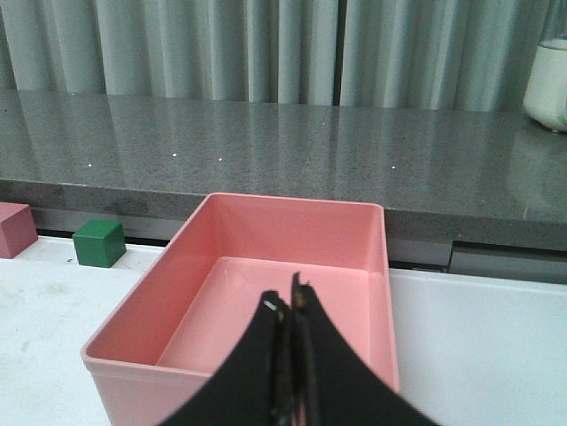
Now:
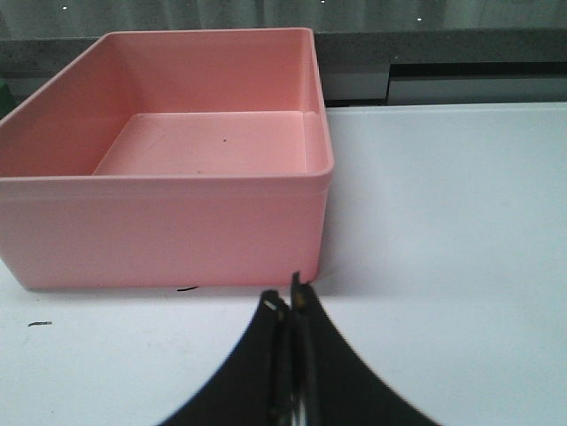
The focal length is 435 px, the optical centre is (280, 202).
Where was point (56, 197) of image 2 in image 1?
[166, 381]
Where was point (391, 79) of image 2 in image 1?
[454, 250]
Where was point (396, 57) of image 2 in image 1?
[459, 235]
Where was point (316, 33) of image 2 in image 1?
[386, 209]
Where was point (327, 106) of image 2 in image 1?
[391, 268]
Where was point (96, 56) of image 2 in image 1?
[199, 217]
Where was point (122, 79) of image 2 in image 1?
[215, 230]
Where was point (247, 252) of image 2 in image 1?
out of view
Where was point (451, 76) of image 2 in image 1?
[513, 255]
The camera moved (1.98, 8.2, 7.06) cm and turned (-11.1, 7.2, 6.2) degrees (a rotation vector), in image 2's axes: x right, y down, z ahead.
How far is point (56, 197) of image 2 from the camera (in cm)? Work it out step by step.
Match in image 1: (166, 381)
Lens distortion: small
Without the rotation = (166, 381) rotated by (11.1, -7.2, -6.2) degrees = (130, 307)
Parallax in y = 307 - 197 = 110 px
Pixels from centre = 307 - 202 = 105 px
Depth = (focal length × move down - pixels from centre × move ahead) / parallax = (435 × 8.2 - 105 × 7.06) / 110 = (3567 - 741.3) / 110 = 2825.7 / 110 = 25.7 cm
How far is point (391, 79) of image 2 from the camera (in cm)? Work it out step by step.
Match in image 1: (454, 250)
Lens distortion: small
Without the rotation = (454, 250) rotated by (11.1, -7.2, -6.2) degrees = (393, 150)
Parallax in y = 150 - 79 = 71 px
Pixels from centre = 150 - 202 = -52 px
Depth = (focal length × move down - pixels from centre × move ahead) / parallax = (435 × 8.2 - (-52) × 7.06) / 71 = (3567 - (-367.12)) / 71 = 3934.12 / 71 = 55.4 cm
